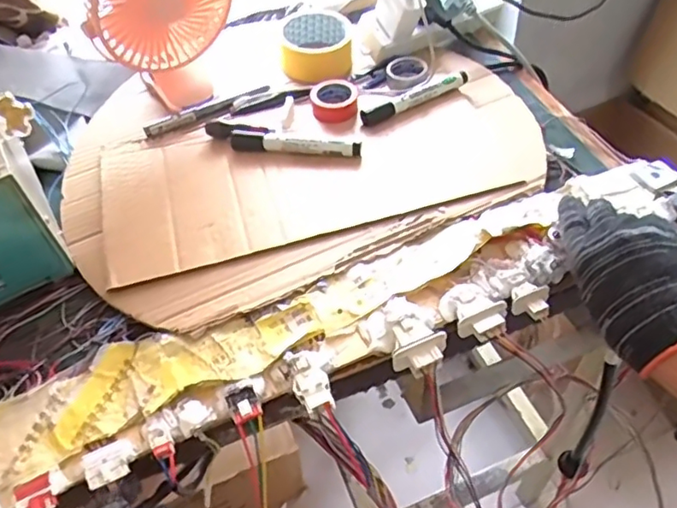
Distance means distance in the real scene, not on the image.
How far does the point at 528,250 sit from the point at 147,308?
0.319m

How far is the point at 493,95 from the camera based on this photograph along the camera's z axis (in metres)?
0.633

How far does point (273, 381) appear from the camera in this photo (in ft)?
1.445

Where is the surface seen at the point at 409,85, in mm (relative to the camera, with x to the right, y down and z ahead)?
(79, -187, 654)

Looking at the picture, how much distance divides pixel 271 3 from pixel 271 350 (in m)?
1.192

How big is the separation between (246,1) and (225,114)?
0.933m

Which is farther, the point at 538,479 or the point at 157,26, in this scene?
the point at 538,479

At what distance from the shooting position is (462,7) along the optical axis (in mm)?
689

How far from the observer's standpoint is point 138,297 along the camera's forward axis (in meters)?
0.494

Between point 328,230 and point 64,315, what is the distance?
0.242 meters

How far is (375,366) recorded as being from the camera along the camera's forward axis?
466 millimetres

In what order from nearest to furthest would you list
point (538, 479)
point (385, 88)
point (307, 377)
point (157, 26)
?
point (307, 377) → point (157, 26) → point (385, 88) → point (538, 479)

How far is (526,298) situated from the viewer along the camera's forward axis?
0.458 metres

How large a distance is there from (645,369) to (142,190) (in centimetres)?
46.0

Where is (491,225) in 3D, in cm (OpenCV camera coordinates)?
(13.2, -2.5, 50.6)

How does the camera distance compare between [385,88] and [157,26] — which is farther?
[385,88]

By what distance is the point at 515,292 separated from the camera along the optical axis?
465 millimetres

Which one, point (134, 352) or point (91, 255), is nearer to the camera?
point (134, 352)

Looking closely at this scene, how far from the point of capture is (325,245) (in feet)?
1.695

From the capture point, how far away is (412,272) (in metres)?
0.492

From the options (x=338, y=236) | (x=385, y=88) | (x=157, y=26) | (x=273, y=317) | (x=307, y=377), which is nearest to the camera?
(x=307, y=377)

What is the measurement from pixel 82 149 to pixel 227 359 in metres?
0.324

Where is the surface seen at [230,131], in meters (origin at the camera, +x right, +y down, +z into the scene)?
(-0.111, -0.126, 0.606)
